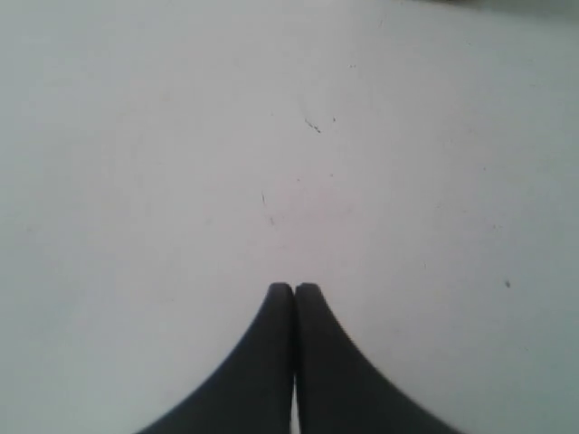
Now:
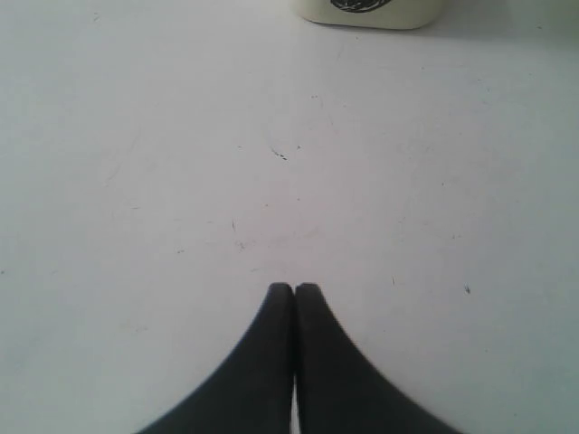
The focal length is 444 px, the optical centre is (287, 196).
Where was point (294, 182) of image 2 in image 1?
[328, 157]
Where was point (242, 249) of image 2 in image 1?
[272, 224]
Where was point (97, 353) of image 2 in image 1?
[121, 319]
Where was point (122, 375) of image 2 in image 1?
[146, 344]
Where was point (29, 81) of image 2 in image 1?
[58, 33]
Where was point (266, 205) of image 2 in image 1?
[297, 180]
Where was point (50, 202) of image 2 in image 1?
[77, 161]
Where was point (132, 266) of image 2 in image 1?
[159, 233]
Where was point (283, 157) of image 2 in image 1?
[317, 131]
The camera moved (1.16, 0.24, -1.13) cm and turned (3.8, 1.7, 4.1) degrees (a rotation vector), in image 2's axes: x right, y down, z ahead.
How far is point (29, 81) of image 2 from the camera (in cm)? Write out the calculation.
Same point in image 1: (58, 33)
Lens distortion: small
Corrected for the turn = (58, 33) rotated by (-3.8, -1.7, -4.1) degrees = (36, 80)
Disparity in x = 36 − 29 = 7 px, too small to triangulate
Depth by eye ≈ 36.5 cm
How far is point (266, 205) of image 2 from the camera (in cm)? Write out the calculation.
Same point in image 1: (297, 180)
Lens distortion: small
Corrected for the turn = (297, 180) rotated by (-3.8, -1.7, -4.1) degrees = (284, 209)
Disparity in x = 284 − 266 = 18 px
Pixels from centre = 284 − 287 = -3 px
Depth = (focal length × move right − pixels from centre × move ahead) ÷ disparity = (444 × 1.16 − (-3) × (-1.13)) ÷ 18 = (515.04 − 3.39) ÷ 18 = 511.65 ÷ 18 = 28.4 cm
